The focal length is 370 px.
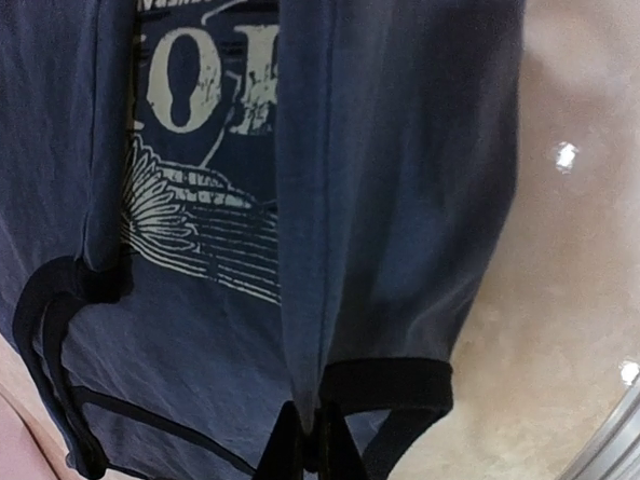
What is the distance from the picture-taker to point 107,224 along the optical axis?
13.7 cm

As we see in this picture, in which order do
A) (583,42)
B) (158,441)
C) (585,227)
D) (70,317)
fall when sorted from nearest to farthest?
(583,42)
(585,227)
(70,317)
(158,441)

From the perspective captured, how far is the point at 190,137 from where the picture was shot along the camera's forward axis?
0.124 meters

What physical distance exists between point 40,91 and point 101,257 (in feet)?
0.295

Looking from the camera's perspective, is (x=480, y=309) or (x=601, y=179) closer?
(x=601, y=179)

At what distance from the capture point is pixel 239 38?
0.108 meters

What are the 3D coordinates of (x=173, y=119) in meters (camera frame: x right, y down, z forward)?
(-0.054, -0.044, 0.123)

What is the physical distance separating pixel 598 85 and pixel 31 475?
0.566m

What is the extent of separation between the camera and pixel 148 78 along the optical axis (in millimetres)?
119

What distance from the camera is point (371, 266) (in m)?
0.123

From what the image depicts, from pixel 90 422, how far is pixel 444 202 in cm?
28.5

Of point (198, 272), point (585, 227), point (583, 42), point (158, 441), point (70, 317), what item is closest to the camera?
point (583, 42)

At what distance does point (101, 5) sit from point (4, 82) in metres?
0.089

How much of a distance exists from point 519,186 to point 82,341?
0.771 feet

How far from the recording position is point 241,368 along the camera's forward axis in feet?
0.516

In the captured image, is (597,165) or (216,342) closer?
(597,165)

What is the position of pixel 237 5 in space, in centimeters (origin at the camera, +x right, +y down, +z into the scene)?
(-2.7, -7.7, 10.3)

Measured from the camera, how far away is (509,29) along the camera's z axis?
92mm

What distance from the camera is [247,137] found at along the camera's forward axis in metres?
0.120

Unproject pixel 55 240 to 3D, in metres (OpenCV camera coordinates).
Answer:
(-0.136, 0.001, 0.156)

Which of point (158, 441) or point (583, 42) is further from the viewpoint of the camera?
point (158, 441)

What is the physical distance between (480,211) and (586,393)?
0.118m

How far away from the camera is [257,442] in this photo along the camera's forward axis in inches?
7.03
